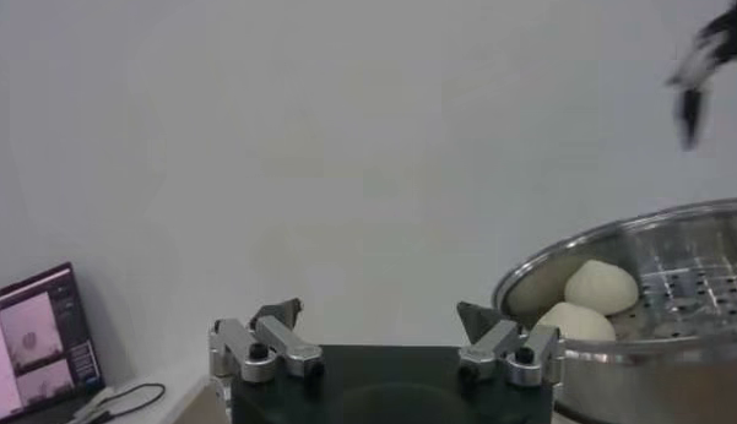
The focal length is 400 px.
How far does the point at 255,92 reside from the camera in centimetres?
69.2

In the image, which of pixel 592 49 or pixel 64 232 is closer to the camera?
pixel 592 49

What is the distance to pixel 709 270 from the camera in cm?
43.8

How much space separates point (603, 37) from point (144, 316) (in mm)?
932

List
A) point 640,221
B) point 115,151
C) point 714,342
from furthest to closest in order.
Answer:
1. point 115,151
2. point 640,221
3. point 714,342

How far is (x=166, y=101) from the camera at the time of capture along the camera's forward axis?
0.706 m

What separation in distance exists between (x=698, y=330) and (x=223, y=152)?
687 mm

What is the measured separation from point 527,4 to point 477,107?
176mm

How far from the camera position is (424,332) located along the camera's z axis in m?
0.721

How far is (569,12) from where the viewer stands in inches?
24.86

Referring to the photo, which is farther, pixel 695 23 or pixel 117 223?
pixel 117 223

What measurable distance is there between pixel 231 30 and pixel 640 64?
2.205 feet

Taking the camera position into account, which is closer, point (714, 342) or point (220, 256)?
point (714, 342)

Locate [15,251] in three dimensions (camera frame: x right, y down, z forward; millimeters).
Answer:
(-675, 76, 757)

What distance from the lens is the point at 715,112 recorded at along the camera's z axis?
0.632m

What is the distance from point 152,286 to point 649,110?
907 mm

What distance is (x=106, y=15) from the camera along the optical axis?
70.0cm

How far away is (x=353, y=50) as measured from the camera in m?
0.670

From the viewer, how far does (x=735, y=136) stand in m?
0.634

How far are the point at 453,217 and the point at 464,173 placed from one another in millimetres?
77

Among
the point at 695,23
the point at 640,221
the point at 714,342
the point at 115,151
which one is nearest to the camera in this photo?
the point at 714,342

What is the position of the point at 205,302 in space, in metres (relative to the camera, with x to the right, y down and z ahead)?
(-0.302, 0.166, 0.741)

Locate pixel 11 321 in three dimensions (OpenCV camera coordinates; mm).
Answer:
(-653, 201, 726)
